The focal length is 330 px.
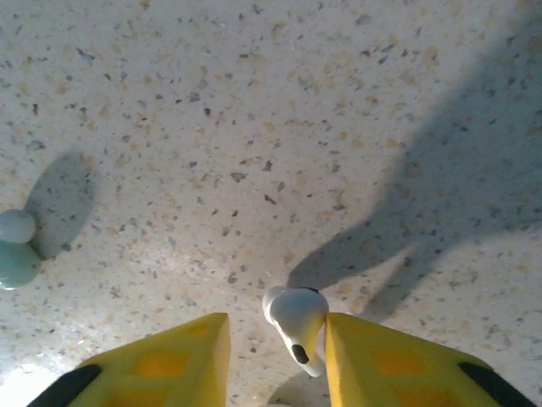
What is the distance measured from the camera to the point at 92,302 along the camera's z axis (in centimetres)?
12.3

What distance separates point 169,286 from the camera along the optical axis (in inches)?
4.54

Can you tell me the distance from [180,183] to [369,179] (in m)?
0.058

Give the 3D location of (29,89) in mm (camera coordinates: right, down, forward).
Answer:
(-79, -38, 107)

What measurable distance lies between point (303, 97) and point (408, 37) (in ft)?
0.100

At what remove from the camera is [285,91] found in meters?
0.093

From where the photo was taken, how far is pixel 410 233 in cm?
9.6

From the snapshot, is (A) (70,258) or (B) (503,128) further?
(A) (70,258)

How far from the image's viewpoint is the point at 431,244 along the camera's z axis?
0.315ft

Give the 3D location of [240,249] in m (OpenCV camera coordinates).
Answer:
(-0.010, 0.014, 0.107)

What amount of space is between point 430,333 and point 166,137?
102mm

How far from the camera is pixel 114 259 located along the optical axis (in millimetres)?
117

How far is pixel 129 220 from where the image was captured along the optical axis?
0.367 ft

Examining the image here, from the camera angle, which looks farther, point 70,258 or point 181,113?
point 70,258

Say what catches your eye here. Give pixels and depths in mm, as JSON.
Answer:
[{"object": "earbud", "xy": [296, 320], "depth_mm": 95}, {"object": "speckled table", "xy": [255, 127], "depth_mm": 97}]

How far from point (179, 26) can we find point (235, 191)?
0.050 m

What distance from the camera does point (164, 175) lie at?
106 mm

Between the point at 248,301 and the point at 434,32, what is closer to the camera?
the point at 434,32
